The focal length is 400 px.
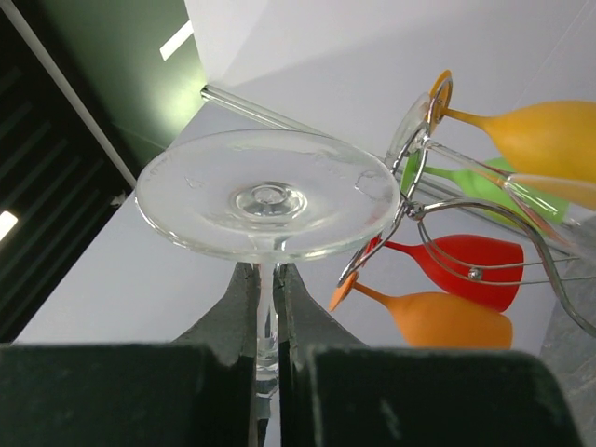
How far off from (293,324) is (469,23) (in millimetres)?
662

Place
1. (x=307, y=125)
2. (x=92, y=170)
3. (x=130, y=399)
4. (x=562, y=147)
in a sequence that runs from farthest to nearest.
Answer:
(x=92, y=170), (x=307, y=125), (x=562, y=147), (x=130, y=399)

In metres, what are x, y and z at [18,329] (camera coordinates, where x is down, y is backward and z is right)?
(0.627, -2.272, -1.659)

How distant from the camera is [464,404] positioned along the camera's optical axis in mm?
32

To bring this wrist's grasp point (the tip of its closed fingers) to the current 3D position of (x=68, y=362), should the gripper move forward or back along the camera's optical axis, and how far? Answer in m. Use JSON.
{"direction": "back", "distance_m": 0.117}

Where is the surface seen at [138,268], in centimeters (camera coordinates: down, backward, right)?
(10.3, -89.6, -36.5)

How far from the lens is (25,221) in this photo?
79.80 inches

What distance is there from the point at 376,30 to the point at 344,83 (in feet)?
0.51

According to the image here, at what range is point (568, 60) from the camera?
58.5 centimetres

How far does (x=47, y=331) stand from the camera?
2.762 feet

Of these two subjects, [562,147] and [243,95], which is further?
[243,95]

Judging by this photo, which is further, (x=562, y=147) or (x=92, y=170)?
(x=92, y=170)

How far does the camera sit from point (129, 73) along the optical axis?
172.5 centimetres

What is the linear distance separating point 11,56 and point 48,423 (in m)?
2.16

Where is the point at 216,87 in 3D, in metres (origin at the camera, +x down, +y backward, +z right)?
(-0.372, -1.085, -0.223)

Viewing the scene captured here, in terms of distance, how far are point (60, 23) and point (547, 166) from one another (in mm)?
1928

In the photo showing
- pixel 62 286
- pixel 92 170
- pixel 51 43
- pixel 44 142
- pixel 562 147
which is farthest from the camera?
pixel 92 170

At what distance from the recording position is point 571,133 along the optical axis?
0.34 meters

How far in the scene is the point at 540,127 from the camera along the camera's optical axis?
1.146 ft

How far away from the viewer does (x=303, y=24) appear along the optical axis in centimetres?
76.6

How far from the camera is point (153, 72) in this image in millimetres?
1653

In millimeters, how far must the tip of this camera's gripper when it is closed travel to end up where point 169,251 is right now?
816

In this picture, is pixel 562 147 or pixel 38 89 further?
pixel 38 89

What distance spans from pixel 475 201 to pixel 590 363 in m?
0.37

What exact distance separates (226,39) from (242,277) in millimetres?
913

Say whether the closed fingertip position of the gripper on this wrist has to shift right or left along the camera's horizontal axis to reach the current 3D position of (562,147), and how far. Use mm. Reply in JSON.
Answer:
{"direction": "right", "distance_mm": 225}

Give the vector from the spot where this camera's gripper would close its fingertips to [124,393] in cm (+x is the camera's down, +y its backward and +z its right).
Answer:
(-0.4, 11.8, -0.3)
